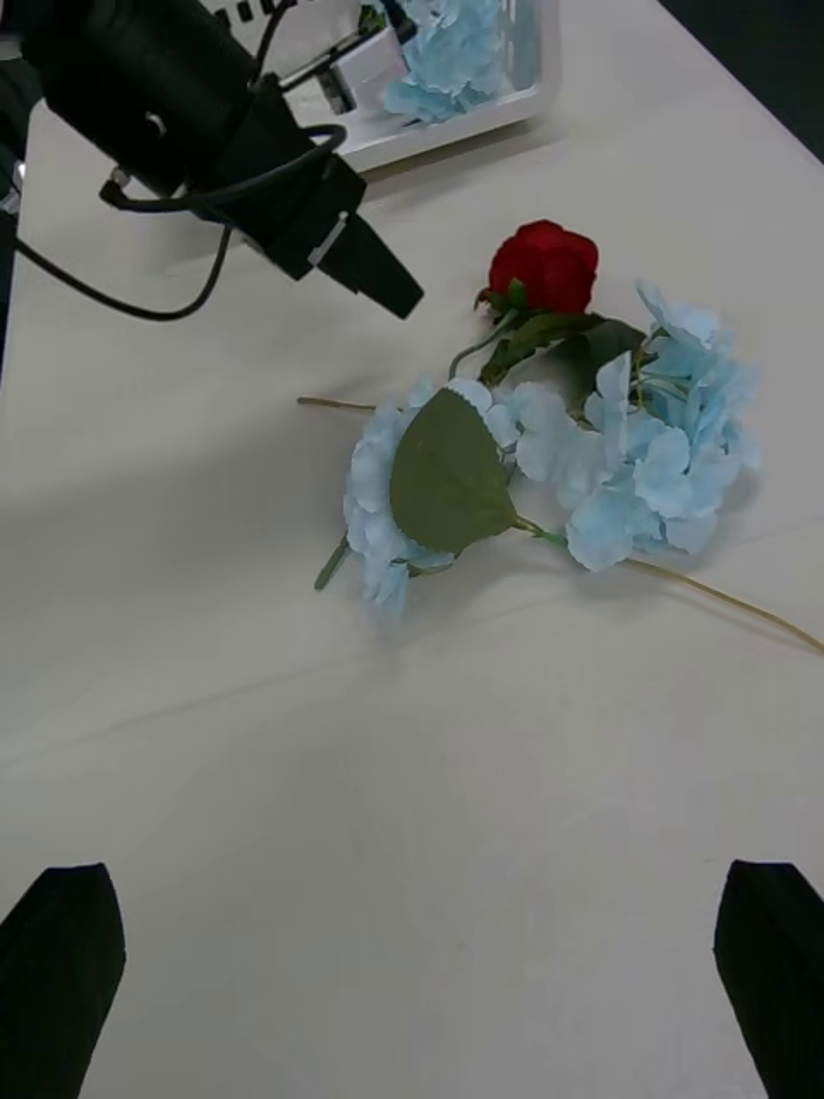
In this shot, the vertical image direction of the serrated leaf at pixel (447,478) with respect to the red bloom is down.
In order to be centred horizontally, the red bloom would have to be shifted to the left.
